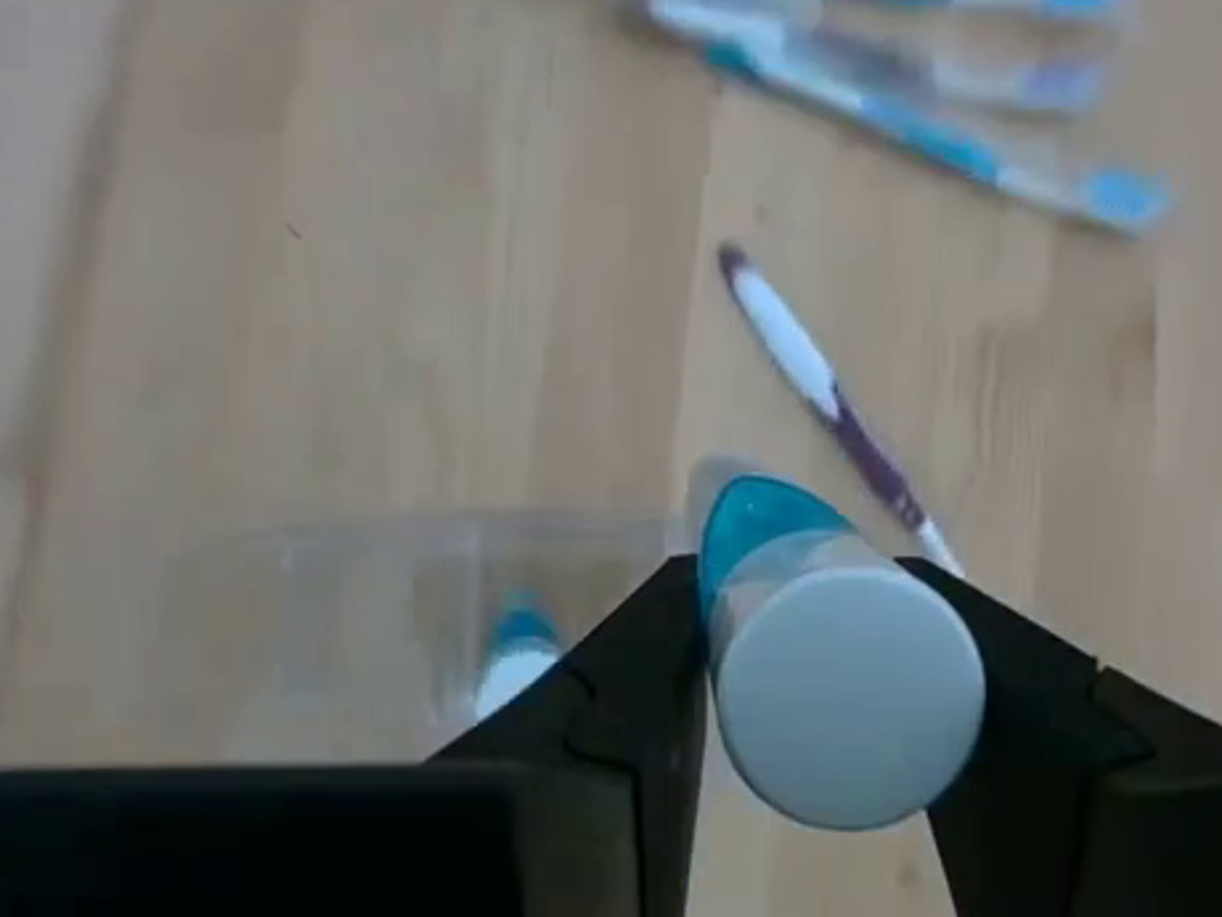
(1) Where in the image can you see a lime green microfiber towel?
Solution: I can't see the lime green microfiber towel here.
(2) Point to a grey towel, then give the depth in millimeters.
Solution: I can't spot any grey towel.
(3) Could you tell me the width of the white cap at (841, 693), in millimeters? Reply in plain English.
Solution: Maybe 23 millimetres.
